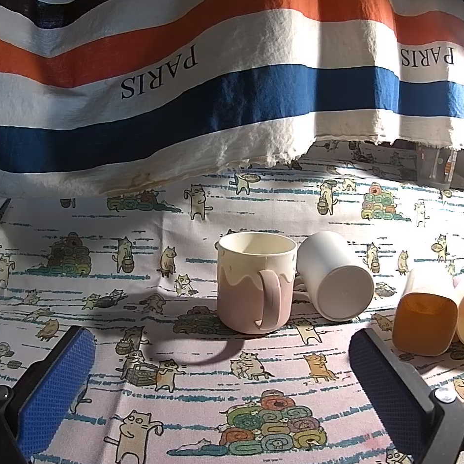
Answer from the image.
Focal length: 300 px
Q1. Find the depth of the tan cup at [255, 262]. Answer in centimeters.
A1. 27.4 cm

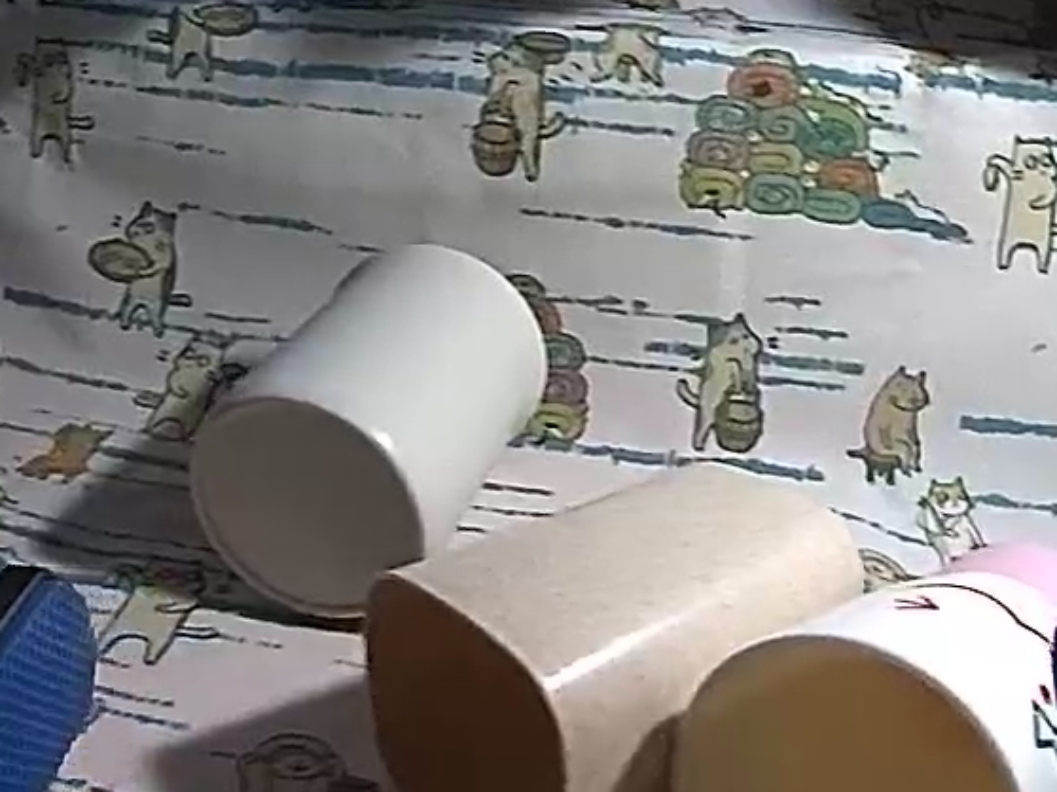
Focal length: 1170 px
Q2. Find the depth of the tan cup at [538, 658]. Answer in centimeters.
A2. 20.8 cm

